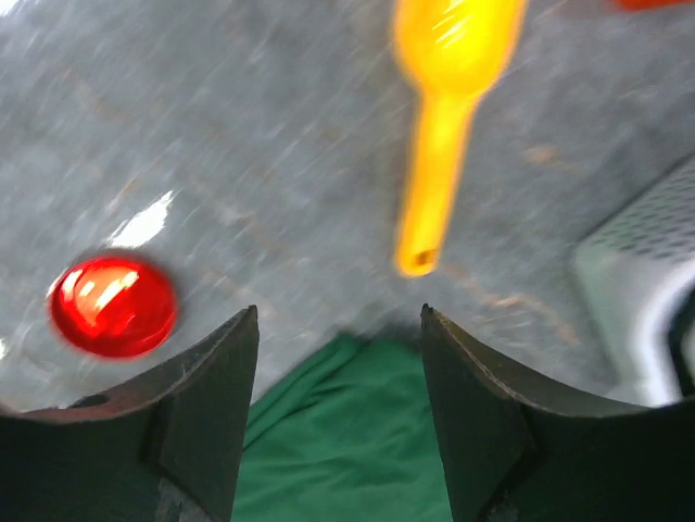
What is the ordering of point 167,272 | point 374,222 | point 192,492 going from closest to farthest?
point 192,492, point 167,272, point 374,222

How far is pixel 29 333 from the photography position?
0.242 metres

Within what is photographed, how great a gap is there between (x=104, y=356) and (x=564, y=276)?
0.331 meters

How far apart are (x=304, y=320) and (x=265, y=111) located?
13.5 cm

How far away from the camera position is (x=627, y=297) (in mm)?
253

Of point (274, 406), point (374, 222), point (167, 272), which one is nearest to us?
point (167, 272)

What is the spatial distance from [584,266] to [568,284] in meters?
0.035

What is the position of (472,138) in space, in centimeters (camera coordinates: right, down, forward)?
(8.2, -7.9, 27.1)

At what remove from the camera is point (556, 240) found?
32.2 centimetres

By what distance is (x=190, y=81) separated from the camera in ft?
0.711

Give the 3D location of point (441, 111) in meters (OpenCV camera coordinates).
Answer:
(0.050, -0.078, 0.219)

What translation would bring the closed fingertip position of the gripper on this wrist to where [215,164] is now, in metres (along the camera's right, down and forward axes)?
(-0.070, -0.075, 0.086)

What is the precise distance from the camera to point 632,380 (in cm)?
33.7

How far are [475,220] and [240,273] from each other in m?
0.162

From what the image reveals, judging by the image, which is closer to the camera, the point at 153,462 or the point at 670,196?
the point at 153,462

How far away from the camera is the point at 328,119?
0.242 meters

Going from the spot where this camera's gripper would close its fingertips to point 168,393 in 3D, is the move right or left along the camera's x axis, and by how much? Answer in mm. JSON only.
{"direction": "left", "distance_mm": 32}

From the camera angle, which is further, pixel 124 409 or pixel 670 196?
pixel 670 196

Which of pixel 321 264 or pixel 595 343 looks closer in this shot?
pixel 321 264

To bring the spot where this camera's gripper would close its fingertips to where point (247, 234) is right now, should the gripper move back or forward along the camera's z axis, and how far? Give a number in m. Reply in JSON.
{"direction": "forward", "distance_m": 0.106}

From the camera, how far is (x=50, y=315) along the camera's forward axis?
0.236 m

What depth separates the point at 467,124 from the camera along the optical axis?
0.266 metres

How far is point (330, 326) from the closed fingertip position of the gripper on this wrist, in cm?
14.9

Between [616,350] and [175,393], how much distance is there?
362mm

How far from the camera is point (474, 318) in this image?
1.076ft

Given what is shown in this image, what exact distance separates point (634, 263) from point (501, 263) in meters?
0.084

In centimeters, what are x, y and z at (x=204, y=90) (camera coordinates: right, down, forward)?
(-7.3, -8.9, 22.0)
